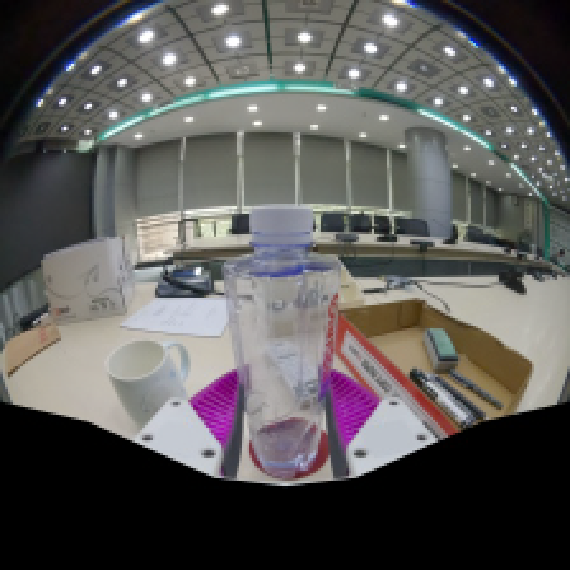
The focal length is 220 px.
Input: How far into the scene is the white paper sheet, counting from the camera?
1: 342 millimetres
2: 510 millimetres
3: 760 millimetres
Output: 2: 510 millimetres
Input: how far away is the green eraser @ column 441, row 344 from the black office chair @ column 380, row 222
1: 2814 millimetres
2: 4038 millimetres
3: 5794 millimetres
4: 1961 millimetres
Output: 3: 5794 millimetres
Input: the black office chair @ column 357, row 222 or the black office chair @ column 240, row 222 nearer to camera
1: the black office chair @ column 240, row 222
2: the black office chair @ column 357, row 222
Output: 1: the black office chair @ column 240, row 222
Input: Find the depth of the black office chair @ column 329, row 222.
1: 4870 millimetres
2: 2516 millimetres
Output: 1: 4870 millimetres
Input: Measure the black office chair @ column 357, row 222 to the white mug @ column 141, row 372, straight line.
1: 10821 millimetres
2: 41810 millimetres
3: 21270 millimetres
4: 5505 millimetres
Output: 4: 5505 millimetres
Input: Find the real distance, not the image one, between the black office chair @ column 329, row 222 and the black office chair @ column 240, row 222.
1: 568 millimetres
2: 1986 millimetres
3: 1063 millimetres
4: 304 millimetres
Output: 2: 1986 millimetres
